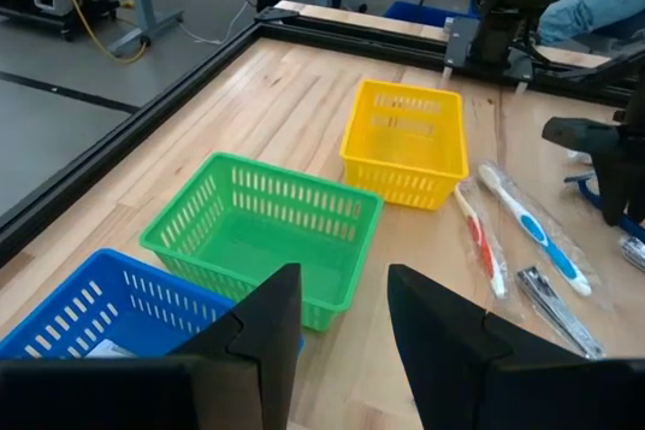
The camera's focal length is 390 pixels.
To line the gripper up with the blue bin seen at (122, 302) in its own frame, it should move 146 mm to the left and 97 mm down.
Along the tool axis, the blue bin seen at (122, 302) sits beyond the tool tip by 143 mm.
